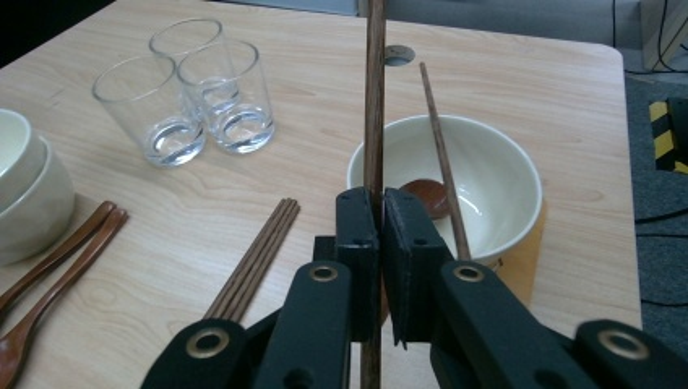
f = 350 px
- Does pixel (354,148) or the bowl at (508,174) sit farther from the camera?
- Pixel (354,148).
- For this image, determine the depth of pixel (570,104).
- 14.0 inches.
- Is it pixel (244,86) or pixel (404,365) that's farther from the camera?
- Pixel (244,86).
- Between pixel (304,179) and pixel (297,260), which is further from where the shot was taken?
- Pixel (304,179).
